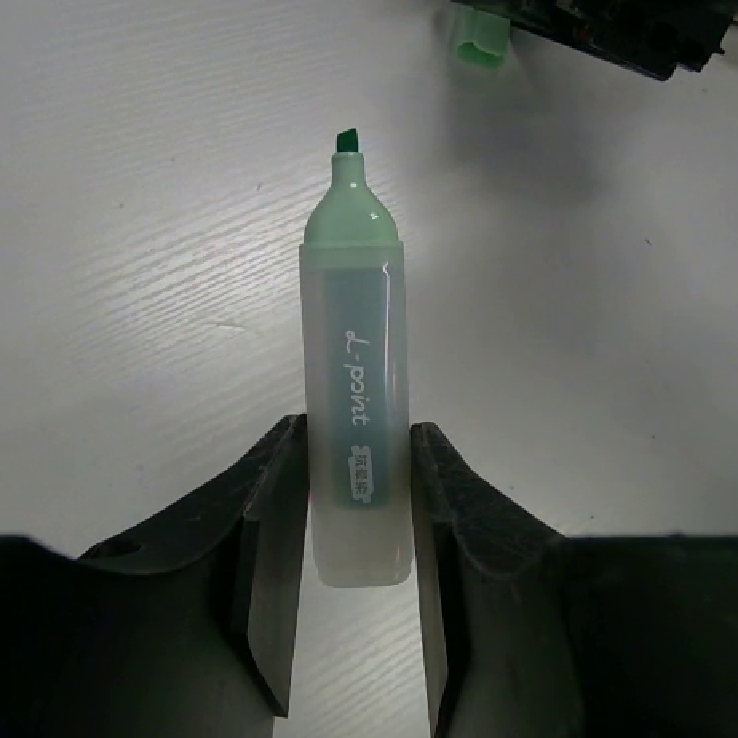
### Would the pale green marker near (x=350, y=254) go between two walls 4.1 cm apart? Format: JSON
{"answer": true}

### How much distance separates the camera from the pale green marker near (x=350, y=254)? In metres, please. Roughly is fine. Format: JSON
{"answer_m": 0.14}

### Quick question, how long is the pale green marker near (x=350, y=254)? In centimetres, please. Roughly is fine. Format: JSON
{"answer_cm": 11}

